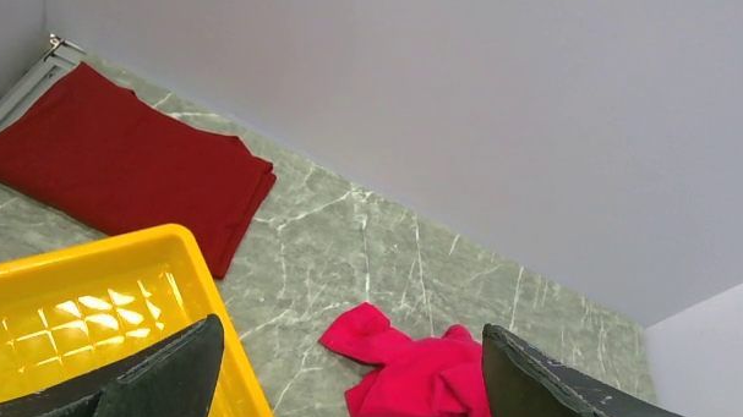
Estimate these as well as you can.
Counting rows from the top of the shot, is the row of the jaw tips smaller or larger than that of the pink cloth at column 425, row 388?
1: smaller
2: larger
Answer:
1
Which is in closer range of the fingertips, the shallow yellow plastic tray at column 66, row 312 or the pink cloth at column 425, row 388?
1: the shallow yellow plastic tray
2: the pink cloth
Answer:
1
